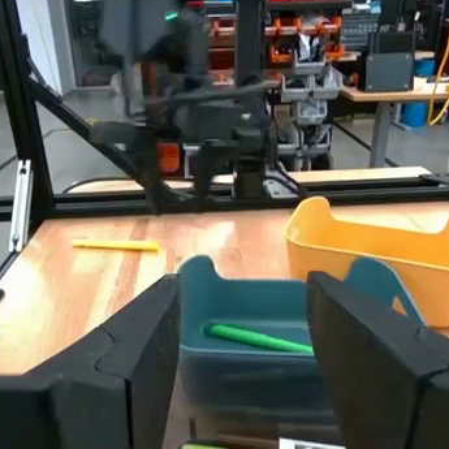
Is the green marker at pixel [257, 337] at a distance of less than 80 cm from the tips of the gripper fingers? (Y/N)

Y.

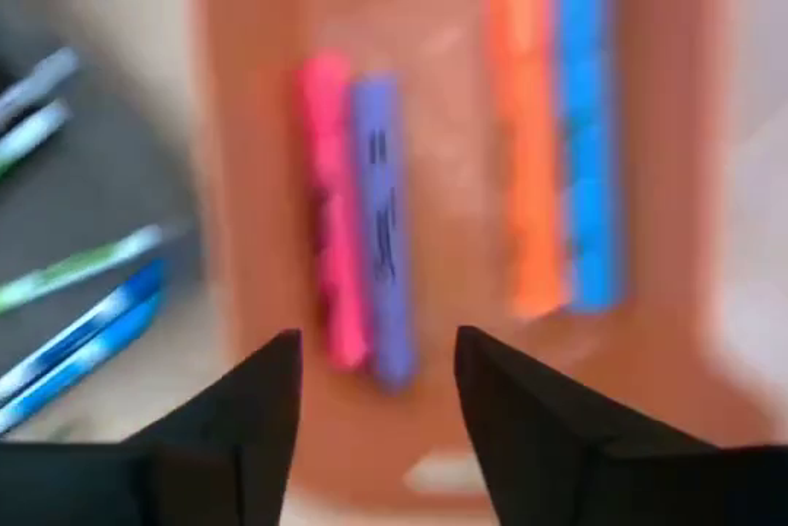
Is the pink marker at pixel [330, 205] at a distance of less than 5 cm from the tips of the gripper fingers? (Y/N)

N.

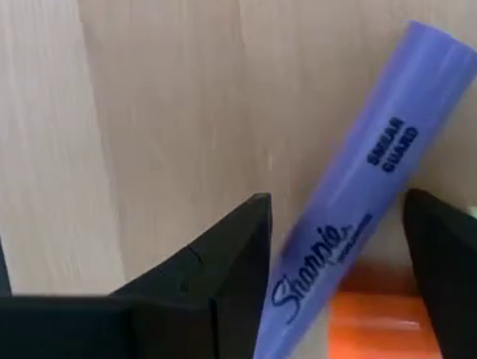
Is the orange marker at pixel [378, 321] at a distance of less than 1.5 cm from the tips of the gripper fingers? (Y/N)

N.

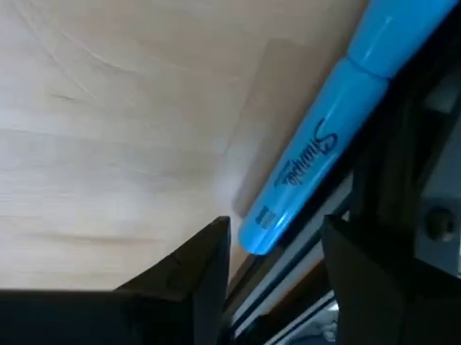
Is the black frame rail at pixel [387, 182] at a distance of less than 6 cm from the tips of the gripper fingers? (Y/N)

Y.

